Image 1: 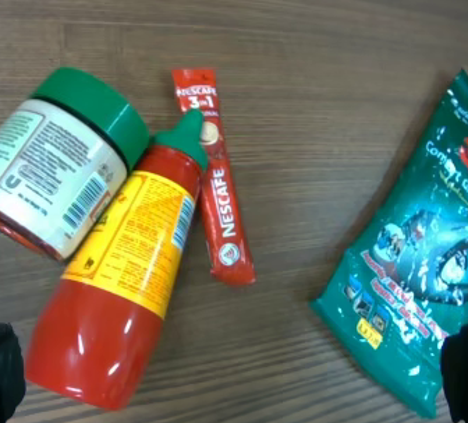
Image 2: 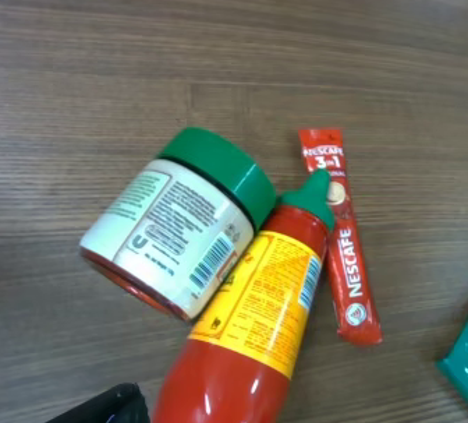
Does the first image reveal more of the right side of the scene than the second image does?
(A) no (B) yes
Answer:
(B)
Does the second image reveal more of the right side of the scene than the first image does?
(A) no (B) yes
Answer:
(A)
